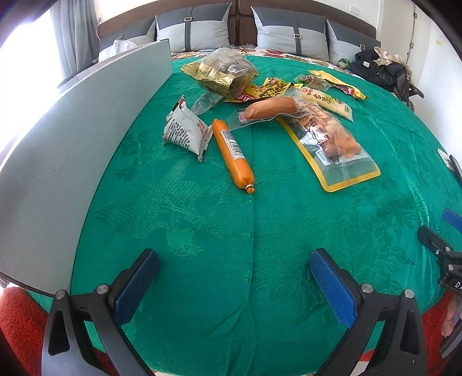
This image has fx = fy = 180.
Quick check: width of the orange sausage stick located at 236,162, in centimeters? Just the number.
1.6
